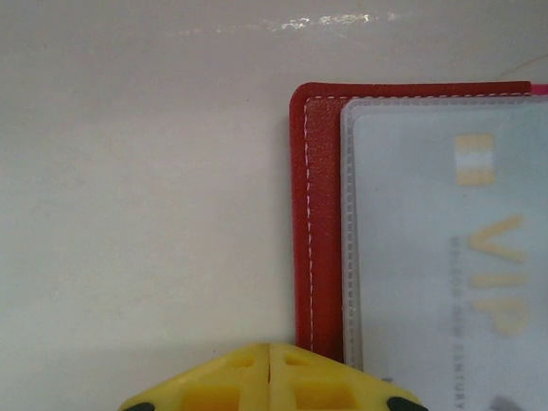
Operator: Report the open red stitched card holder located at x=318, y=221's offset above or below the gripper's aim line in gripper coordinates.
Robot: For the arm to point straight at the open red stitched card holder located at x=318, y=221, its up/down shift in the tool frame is 3.5 centimeters up.
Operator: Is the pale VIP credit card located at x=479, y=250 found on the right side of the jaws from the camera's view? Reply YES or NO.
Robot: YES
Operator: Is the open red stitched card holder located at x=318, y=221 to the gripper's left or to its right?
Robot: The open red stitched card holder located at x=318, y=221? right.
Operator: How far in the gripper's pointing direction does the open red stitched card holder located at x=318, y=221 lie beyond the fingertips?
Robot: The open red stitched card holder located at x=318, y=221 is 0.7 centimeters ahead.
